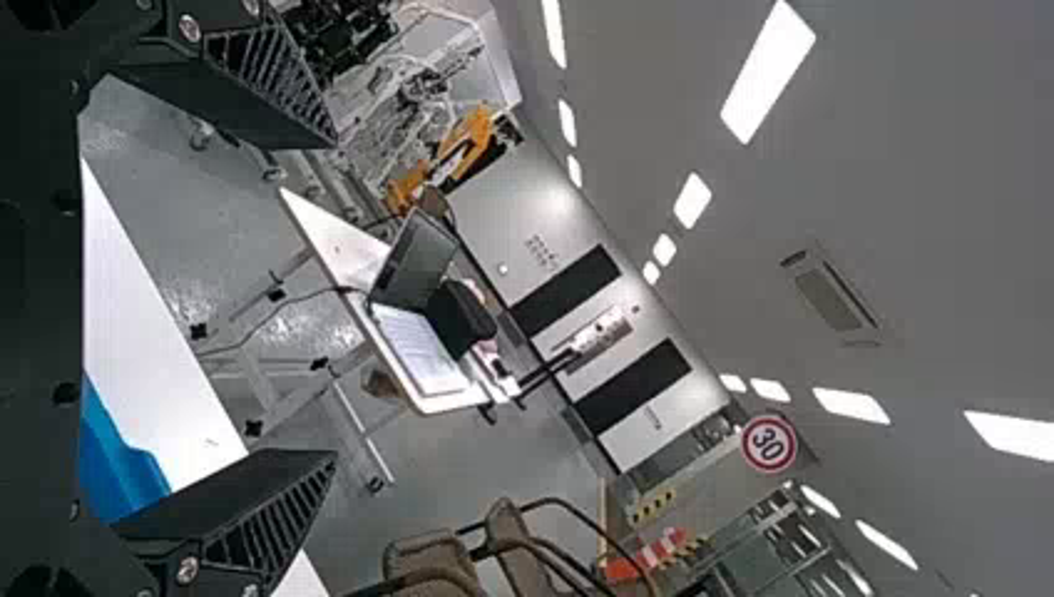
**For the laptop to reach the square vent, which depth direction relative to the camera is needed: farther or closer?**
Farther.

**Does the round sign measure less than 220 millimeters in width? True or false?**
False.

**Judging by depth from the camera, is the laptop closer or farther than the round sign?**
Closer.

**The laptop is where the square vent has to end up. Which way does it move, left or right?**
Left.

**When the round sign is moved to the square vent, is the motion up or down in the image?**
Up.

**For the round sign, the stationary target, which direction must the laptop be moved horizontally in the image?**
Right.

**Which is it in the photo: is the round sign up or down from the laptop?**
Down.

